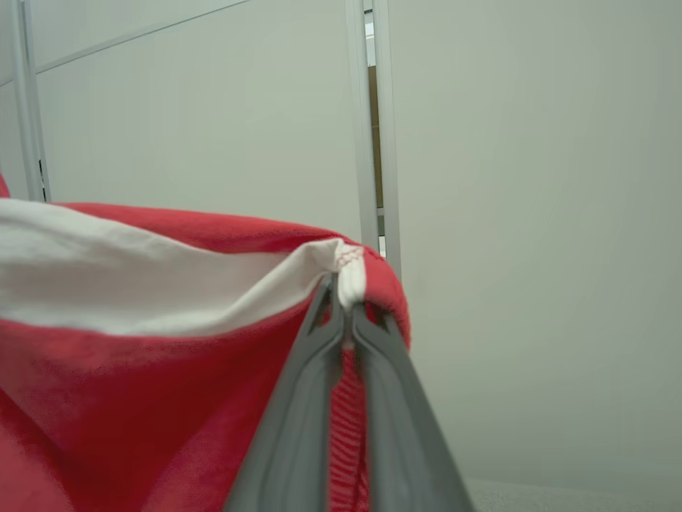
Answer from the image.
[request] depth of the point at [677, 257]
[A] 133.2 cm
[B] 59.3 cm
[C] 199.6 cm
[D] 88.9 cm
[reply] B
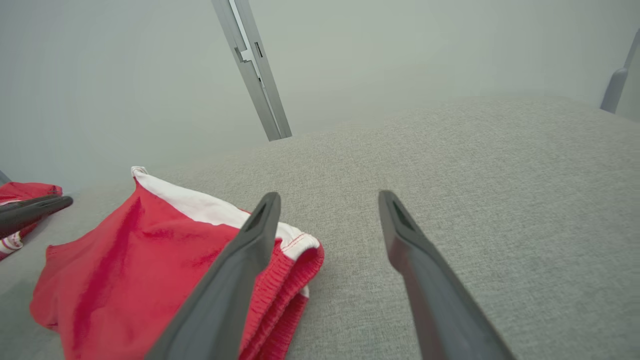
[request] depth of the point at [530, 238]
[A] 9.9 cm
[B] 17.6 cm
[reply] B
